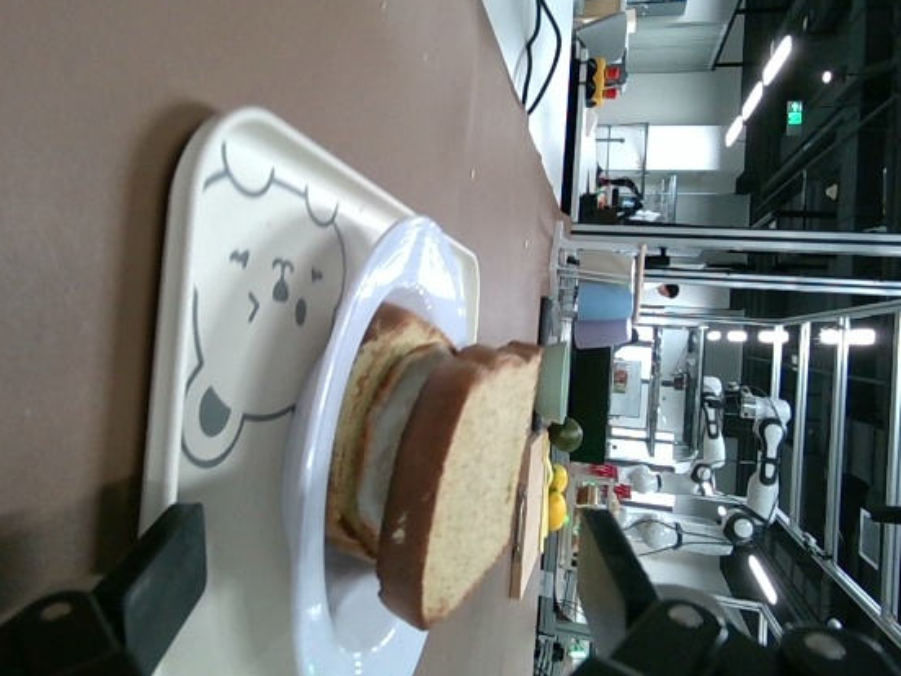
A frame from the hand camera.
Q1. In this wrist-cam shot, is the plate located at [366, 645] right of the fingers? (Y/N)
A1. N

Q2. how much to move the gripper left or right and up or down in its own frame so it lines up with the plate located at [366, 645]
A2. left by 0.8 in, down by 4.1 in

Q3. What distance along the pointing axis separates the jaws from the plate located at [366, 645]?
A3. 4.4 in

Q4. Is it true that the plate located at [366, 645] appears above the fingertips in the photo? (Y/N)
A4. N

